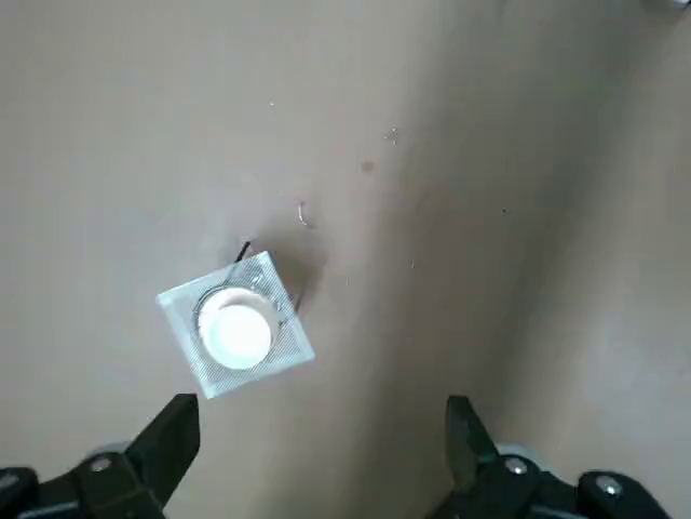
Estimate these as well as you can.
What's the camera's distance to the point at (102, 439) in cm? Leave out the unit.
=> 60.6
How much distance lies between the point at (51, 155) and the point at (14, 199), point to point in cm? Leave out the unit.
=> 7.7
From the camera, how far is the point at (108, 461) in cm? Leave out the unit.
=> 9.8
